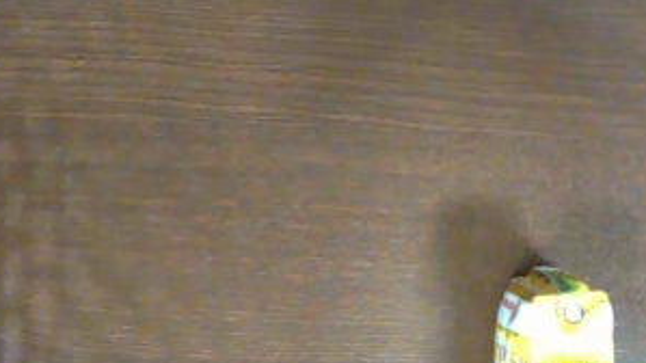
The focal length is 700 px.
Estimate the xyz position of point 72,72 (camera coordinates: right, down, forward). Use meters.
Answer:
(-0.137, -0.060, 0.376)

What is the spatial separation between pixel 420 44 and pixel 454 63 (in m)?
0.022

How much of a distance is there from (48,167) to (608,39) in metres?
0.315

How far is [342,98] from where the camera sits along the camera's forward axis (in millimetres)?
385

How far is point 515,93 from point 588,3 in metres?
0.066

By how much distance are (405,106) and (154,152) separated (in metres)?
0.139

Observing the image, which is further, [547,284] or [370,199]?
[370,199]

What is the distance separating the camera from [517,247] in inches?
15.31

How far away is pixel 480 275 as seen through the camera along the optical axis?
387 millimetres

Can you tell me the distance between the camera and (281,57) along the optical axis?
38.3 centimetres

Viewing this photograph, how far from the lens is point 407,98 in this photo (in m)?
0.387

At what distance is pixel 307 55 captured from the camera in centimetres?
38.4

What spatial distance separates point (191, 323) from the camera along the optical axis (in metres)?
0.376

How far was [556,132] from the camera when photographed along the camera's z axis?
1.287 ft

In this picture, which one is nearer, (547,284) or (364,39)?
(547,284)

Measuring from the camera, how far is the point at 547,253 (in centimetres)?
39.0

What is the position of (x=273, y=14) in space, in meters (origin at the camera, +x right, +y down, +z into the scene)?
(-0.028, -0.092, 0.384)

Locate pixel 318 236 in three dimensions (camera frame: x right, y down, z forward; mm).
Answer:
(-3, 30, 382)

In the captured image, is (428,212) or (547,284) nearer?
(547,284)

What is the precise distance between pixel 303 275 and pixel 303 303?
0.015 metres

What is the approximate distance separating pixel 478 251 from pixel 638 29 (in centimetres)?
15.2
